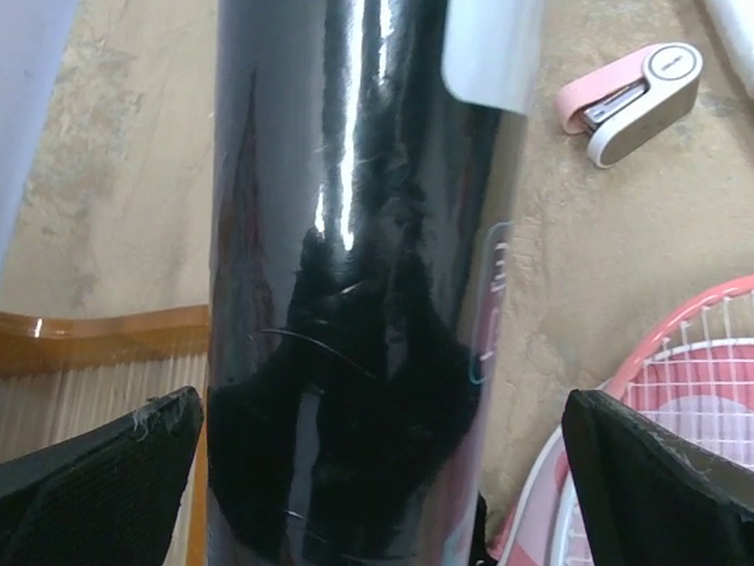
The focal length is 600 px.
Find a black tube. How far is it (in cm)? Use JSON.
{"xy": [366, 162], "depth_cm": 10.0}
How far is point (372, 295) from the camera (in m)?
0.104
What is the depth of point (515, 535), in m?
0.227
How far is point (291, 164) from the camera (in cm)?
10.1
